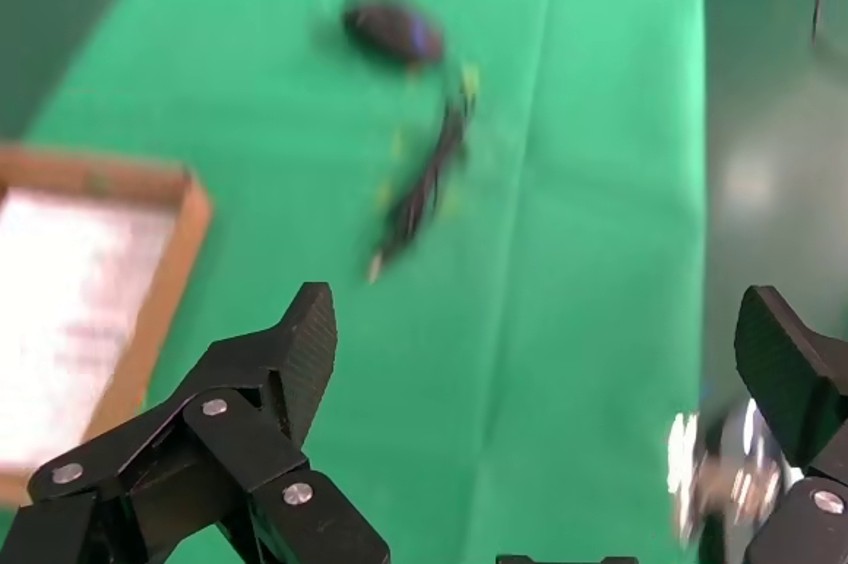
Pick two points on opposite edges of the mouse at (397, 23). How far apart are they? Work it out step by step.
Physical size ≈ 5.7 cm
Endpoints: (382, 56), (407, 3)
Size in the image = √((407 - 382)² + (56 - 3)²) = 59 px
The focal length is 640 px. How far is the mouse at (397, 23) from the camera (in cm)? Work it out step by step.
Depth = focal length × physical size / size in the image = 640 × 5.7 / 59 = 61.8 cm
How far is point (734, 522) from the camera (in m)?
0.419
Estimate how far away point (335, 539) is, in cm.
7.9
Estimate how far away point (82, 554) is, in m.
0.079
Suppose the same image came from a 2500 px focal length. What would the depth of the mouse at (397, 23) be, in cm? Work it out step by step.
Depth = focal length × physical size / size in the image = 2500 × 5.7 / 59 = 241.5 cm
